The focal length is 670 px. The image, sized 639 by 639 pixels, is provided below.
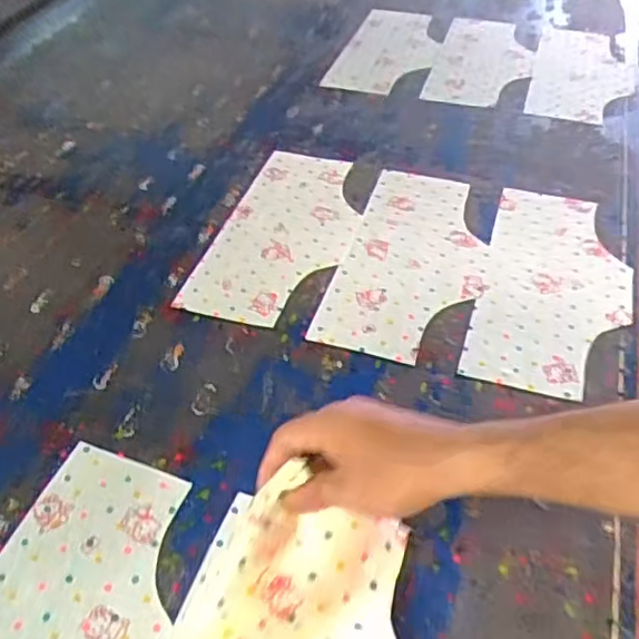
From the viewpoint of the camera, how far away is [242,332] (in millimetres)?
676

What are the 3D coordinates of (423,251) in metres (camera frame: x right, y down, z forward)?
(0.119, -0.078, 0.761)

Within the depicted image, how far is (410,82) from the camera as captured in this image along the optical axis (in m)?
1.068

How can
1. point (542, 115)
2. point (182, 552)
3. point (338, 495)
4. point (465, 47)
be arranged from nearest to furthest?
point (338, 495) < point (182, 552) < point (542, 115) < point (465, 47)

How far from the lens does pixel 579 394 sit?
61.1 centimetres

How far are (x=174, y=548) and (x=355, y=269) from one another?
0.358m

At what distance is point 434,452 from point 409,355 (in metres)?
0.245

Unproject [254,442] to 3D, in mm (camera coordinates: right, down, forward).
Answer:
(-57, 107, 579)

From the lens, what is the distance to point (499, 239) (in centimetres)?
77.2

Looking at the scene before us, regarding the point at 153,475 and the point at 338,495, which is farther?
the point at 153,475

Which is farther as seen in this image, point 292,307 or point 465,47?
point 465,47

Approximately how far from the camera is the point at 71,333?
2.236 ft

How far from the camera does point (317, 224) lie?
0.804 m

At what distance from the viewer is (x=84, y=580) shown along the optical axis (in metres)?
0.497

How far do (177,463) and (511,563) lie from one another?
28.0 centimetres

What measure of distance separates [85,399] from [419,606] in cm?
35.1

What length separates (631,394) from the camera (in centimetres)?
62.2

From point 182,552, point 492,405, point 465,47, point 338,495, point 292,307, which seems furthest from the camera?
point 465,47

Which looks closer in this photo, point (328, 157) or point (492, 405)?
point (492, 405)

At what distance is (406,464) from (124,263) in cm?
48.9

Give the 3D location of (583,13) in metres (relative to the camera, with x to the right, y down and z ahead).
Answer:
(0.503, -0.582, 1.267)

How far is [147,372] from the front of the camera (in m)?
0.644

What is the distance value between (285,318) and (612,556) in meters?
0.366
